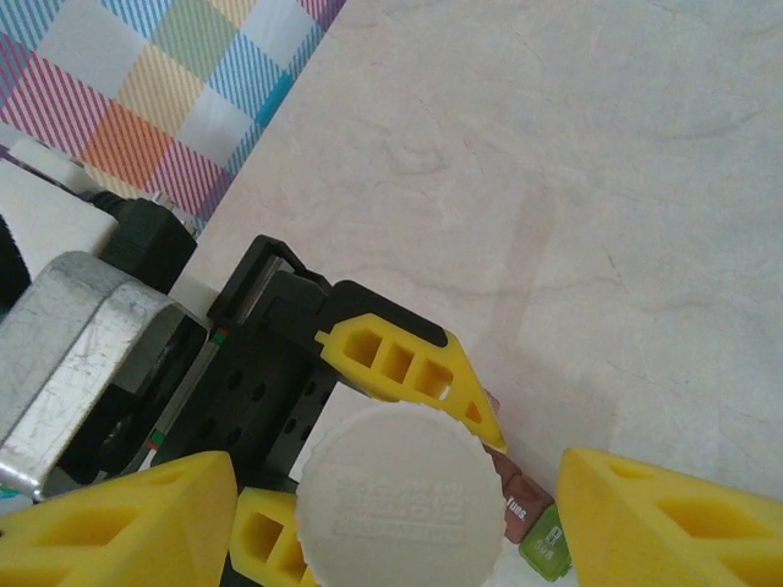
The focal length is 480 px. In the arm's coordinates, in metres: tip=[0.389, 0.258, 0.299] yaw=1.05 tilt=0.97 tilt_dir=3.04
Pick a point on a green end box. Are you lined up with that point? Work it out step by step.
Green end box: at (547, 543)
Spot straight below the gripper: (393, 476)
Offset right in the image ~ -0.039 m (measured parallel to the ground, though from here the point appears right of the landing spot)
Offset up in the image ~ -0.032 m
Image right, in the arm's axes = (cos(yaw), sin(yaw)) = (cos(1.05), sin(1.05)) = (0.498, 0.867)
Image up, in the arm's axes = (-sin(yaw), cos(yaw)) = (-0.867, 0.498)
Move = offset right * image right + offset up * image up = -0.039 * (0.498, 0.867) + (-0.032) * (-0.867, 0.498) = (0.008, -0.050) m
Goal = tip + move = (0.389, 0.258) + (0.008, -0.050) = (0.397, 0.208) m
Distance to move = sqrt(0.008**2 + (-0.050)**2) = 0.051 m
Lined up (within 0.02 m)? 0.051 >= 0.02, so no
